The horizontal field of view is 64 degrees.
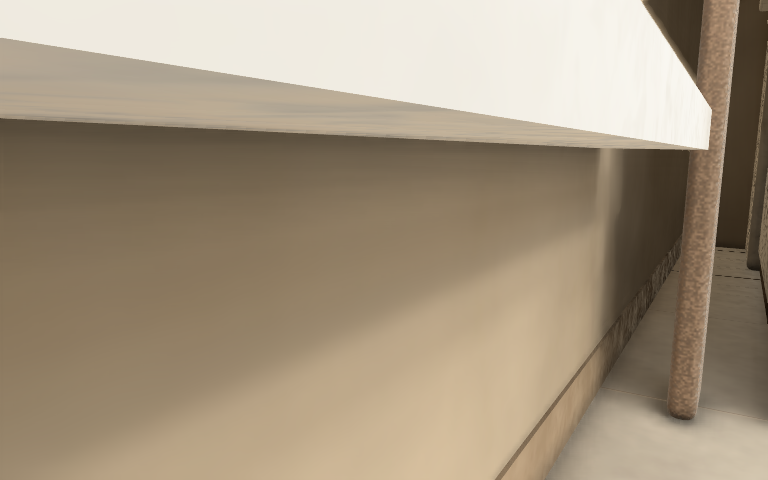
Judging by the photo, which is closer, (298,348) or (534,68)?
(534,68)

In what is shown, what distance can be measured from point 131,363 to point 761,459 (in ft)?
2.779

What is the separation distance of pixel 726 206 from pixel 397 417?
2.609 m

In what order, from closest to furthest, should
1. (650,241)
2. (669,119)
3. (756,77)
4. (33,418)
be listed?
(33,418) → (669,119) → (650,241) → (756,77)

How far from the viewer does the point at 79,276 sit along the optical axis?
0.621ft

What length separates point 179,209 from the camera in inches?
8.70

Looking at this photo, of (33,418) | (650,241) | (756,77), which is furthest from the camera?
(756,77)

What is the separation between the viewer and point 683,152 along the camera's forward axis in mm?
2111

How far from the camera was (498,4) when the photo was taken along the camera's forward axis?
10.3cm

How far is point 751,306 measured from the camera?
1.589 m

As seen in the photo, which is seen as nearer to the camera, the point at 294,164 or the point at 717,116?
the point at 294,164

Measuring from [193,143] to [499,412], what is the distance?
0.435 m

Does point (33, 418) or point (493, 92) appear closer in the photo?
point (493, 92)

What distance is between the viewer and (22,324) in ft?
0.575

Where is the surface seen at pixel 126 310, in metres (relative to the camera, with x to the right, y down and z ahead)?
(-0.086, 0.023, 0.205)

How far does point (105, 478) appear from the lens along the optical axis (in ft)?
0.670

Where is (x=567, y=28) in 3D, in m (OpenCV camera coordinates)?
(0.042, -0.049, 0.143)

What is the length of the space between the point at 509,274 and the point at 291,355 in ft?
1.036

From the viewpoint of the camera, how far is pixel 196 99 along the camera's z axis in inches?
3.21

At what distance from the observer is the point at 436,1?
83 mm

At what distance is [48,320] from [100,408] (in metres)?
0.036

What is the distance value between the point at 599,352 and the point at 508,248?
20.45 inches

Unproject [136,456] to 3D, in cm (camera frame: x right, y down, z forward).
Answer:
(-8.6, 7.5, 21.4)
